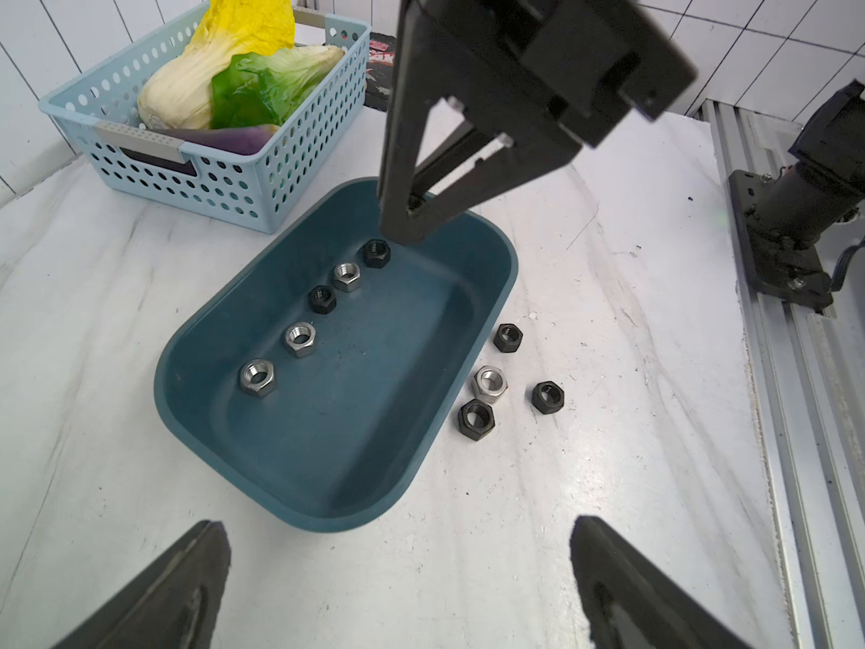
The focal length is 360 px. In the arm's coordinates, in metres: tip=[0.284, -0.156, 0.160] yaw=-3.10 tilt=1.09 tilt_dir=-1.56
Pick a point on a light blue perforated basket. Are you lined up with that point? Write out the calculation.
Light blue perforated basket: pixel (243, 190)
Where the gripper would land, going straight down: (371, 569)
Error right in the picture ~ -0.115 m
Error up in the picture ~ 0.254 m
Picture right, in the arm's axes = (cos(yaw), sin(yaw)) = (cos(-3.10), sin(-3.10)) = (-0.999, -0.042)
Picture up, in the arm's axes = (-sin(yaw), cos(yaw)) = (0.042, -0.999)
Move = error right * picture right + error up * picture up = -0.115 * (-0.999, -0.042) + 0.254 * (0.042, -0.999) = (0.126, -0.249) m
Goal = tip + move = (0.284, -0.156) + (0.126, -0.249) = (0.410, -0.405) m
Distance to move = sqrt(0.126**2 + (-0.249)**2) = 0.279 m
Lined up (within 0.02 m)? 0.279 >= 0.02, so no
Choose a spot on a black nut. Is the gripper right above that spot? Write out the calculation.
Black nut: pixel (477, 422)
Where the gripper would land, going straight down: (371, 569)
Error right in the picture ~ 0.077 m
Error up in the picture ~ 0.085 m
Picture right, in the arm's axes = (cos(yaw), sin(yaw)) = (cos(-3.10), sin(-3.10)) = (-0.999, -0.042)
Picture up, in the arm's axes = (-sin(yaw), cos(yaw)) = (0.042, -0.999)
Move = error right * picture right + error up * picture up = 0.077 * (-0.999, -0.042) + 0.085 * (0.042, -0.999) = (-0.073, -0.088) m
Goal = tip + move = (0.284, -0.156) + (-0.073, -0.088) = (0.211, -0.244) m
Distance to move = sqrt((-0.073)**2 + (-0.088)**2) = 0.114 m
Lined up (within 0.02 m)? 0.114 >= 0.02, so no
